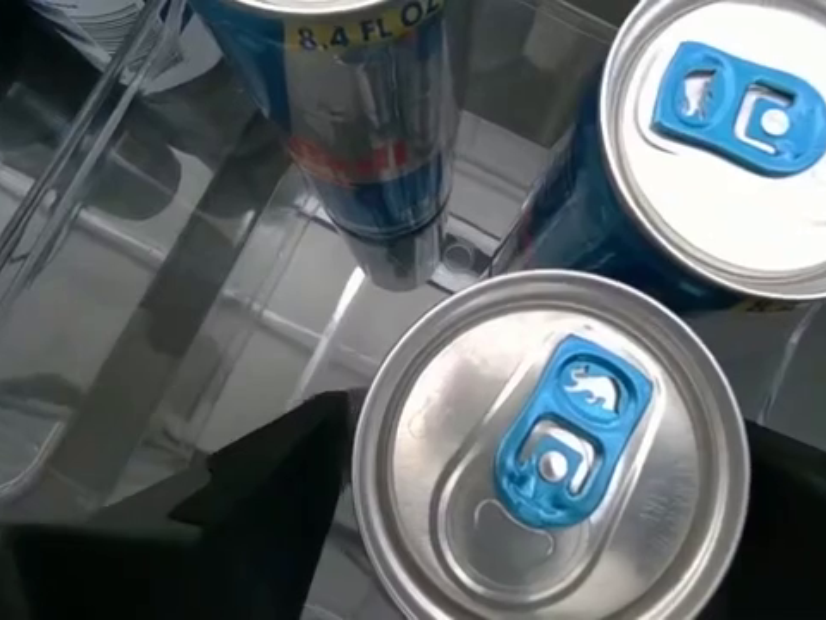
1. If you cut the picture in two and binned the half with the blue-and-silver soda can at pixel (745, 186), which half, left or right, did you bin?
right
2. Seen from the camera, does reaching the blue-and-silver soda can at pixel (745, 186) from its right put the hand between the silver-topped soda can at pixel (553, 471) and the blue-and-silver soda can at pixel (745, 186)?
no
